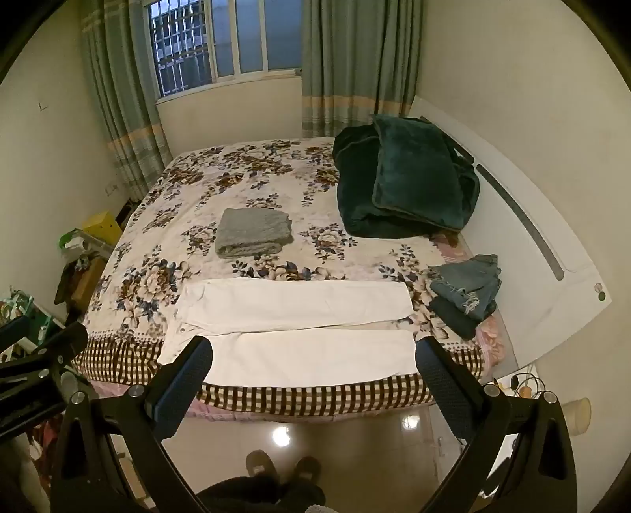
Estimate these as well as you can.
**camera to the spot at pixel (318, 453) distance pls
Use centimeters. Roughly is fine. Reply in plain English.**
Depth: 85 cm.

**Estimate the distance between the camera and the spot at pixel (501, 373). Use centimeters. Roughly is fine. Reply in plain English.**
Somewhere near 65 cm.

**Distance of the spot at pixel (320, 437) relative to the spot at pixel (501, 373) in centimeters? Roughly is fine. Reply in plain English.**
Straight line: 83 cm.

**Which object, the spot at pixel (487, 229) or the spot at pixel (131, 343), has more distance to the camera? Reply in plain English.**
Looks like the spot at pixel (487, 229).

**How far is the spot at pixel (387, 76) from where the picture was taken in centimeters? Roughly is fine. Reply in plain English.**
134 cm.

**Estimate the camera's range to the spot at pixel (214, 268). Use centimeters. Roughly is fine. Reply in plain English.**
It's about 92 cm away.

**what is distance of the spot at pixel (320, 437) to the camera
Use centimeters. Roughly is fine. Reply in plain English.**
90 cm, roughly.

